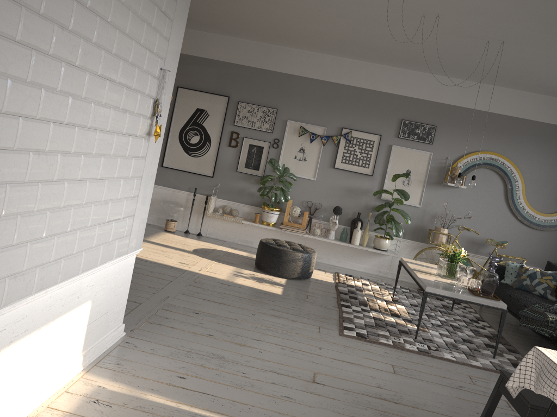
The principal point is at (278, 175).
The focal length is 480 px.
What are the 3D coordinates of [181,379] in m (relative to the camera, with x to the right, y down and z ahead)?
(-0.56, 1.17, 2.76)

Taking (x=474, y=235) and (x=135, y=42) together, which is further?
(x=474, y=235)

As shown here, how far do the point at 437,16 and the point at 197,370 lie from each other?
3759mm

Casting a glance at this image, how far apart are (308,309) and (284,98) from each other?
3479 millimetres

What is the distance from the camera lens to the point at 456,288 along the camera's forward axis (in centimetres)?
447

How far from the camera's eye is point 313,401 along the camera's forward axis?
111 inches

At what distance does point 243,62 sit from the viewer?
715cm

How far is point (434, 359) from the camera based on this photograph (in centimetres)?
397

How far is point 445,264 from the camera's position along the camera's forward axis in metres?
4.85

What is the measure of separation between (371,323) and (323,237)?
96.6 inches

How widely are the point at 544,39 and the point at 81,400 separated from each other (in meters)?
4.82

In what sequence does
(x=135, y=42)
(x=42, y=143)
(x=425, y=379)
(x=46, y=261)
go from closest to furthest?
1. (x=42, y=143)
2. (x=46, y=261)
3. (x=135, y=42)
4. (x=425, y=379)

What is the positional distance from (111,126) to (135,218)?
2.51 ft

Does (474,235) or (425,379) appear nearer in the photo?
(425,379)

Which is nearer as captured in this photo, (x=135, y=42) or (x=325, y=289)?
(x=135, y=42)

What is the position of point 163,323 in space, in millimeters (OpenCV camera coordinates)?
(-844, 1085, 3531)

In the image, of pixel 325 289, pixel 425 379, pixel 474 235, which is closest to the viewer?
pixel 425 379

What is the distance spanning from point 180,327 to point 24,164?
2123mm

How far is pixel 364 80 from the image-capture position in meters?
6.99

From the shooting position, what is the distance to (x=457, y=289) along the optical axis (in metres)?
4.46

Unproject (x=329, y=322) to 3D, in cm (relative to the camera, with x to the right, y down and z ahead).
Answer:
(47, 133, 437)

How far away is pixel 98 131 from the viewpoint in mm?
2261

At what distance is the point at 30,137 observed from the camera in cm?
175
